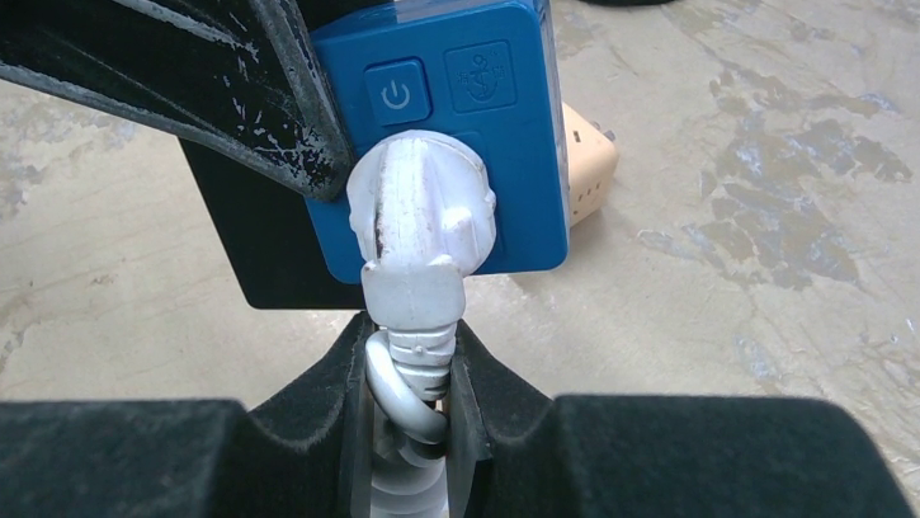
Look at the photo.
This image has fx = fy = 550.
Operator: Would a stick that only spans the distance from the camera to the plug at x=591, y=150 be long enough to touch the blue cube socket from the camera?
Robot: yes
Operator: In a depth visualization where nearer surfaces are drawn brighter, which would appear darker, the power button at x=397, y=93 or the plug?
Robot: the plug
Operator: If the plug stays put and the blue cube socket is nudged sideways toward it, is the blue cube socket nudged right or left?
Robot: right
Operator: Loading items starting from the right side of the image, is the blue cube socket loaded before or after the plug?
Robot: after
